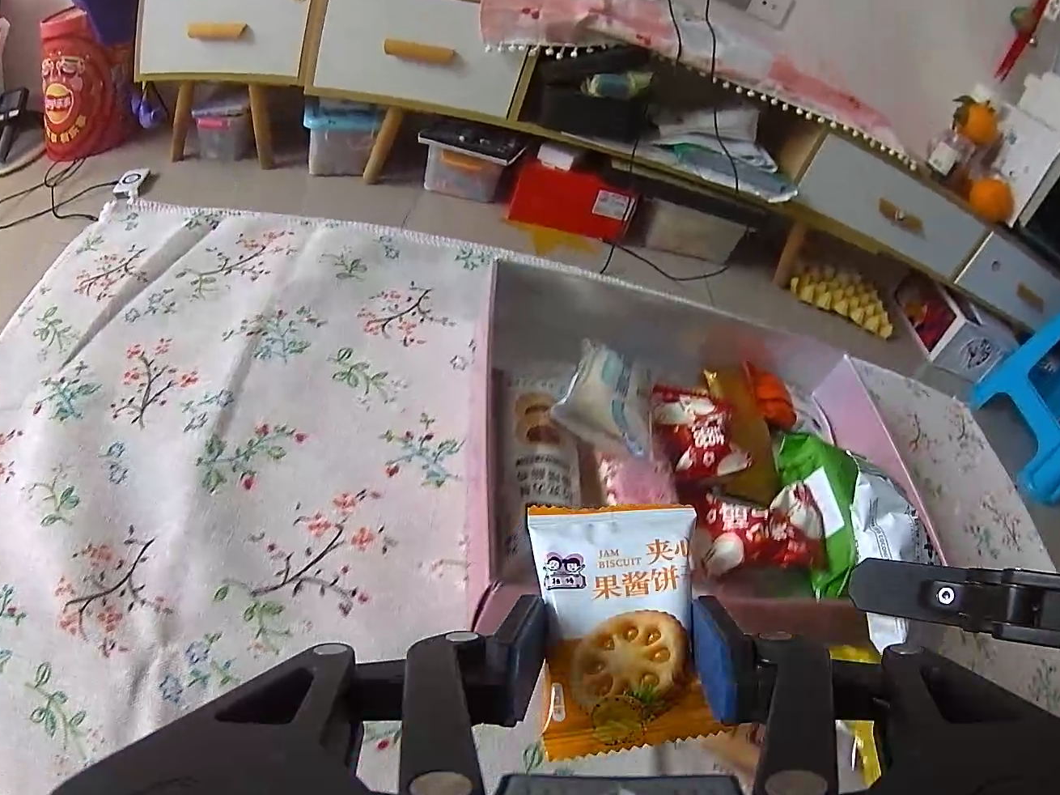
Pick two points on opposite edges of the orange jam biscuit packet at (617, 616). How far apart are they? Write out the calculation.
Physical size ≈ 5.9 cm
Endpoints: (603, 509), (634, 745)
Size in the image = √((634 − 603)² + (745 − 509)²) = 238 px
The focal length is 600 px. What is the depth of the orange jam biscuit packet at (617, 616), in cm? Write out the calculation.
Depth = focal length × physical size / size in the image = 600 × 5.9 / 238 = 14.9 cm
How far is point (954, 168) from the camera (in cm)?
101.0
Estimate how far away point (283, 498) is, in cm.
22.6
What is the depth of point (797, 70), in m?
0.893
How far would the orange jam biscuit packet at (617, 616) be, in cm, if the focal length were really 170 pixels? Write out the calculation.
Depth = focal length × physical size / size in the image = 170 × 5.9 / 238 = 4.2 cm
